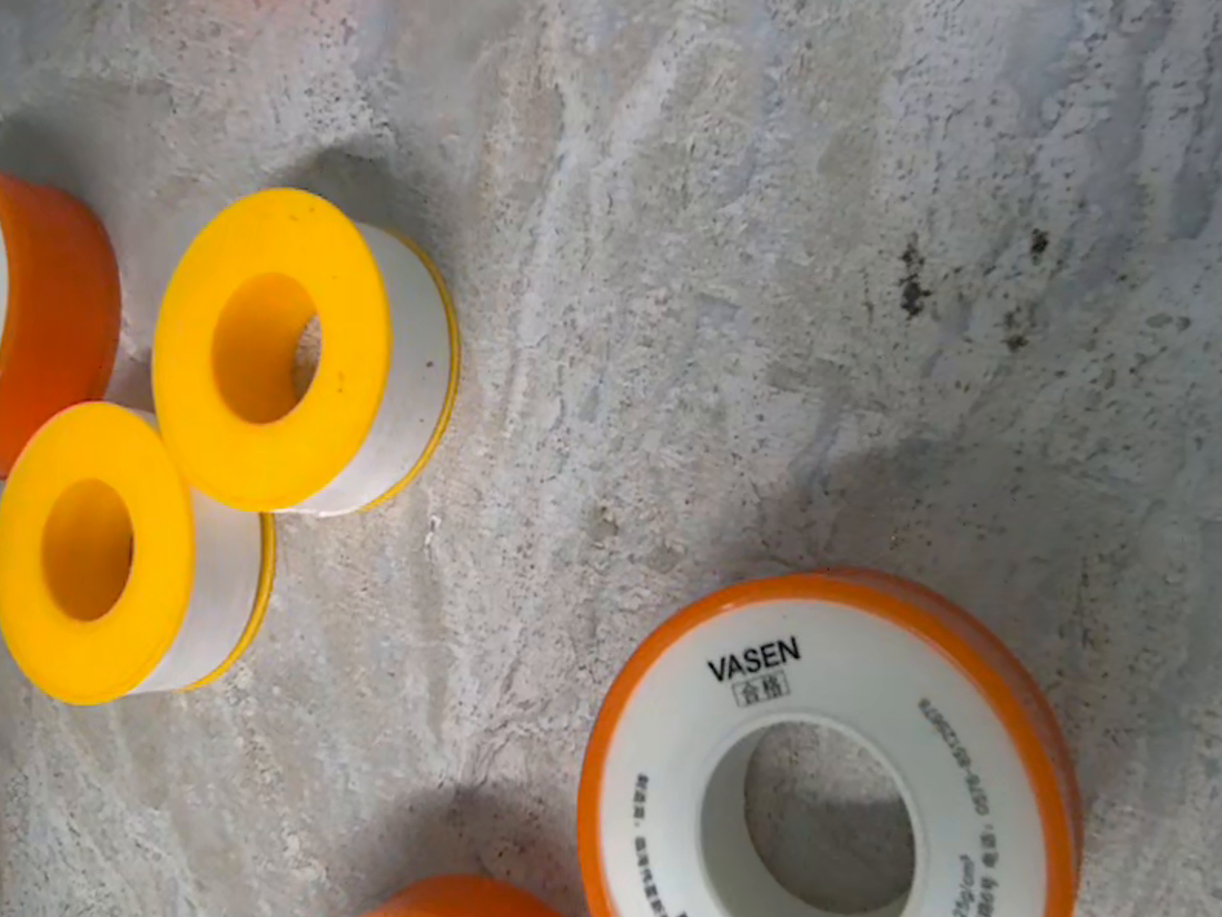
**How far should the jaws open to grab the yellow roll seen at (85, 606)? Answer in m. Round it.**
The yellow roll seen at (85, 606) has a width of 0.06 metres.

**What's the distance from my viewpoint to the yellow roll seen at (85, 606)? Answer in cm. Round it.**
The yellow roll seen at (85, 606) sits 21 centimetres from the camera.

